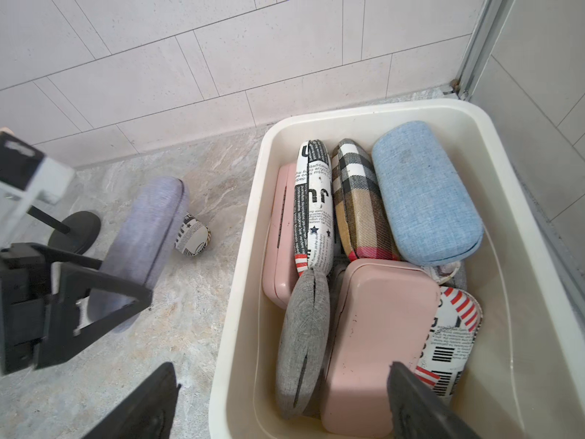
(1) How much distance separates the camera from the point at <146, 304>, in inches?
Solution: 9.5 in
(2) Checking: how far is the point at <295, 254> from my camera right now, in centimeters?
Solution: 23.5 cm
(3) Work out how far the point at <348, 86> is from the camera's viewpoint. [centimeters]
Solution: 56.8 cm
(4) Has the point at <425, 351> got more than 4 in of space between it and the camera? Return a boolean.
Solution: true
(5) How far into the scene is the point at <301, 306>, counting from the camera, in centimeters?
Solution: 17.9 cm
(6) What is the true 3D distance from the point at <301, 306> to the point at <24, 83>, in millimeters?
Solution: 718 mm
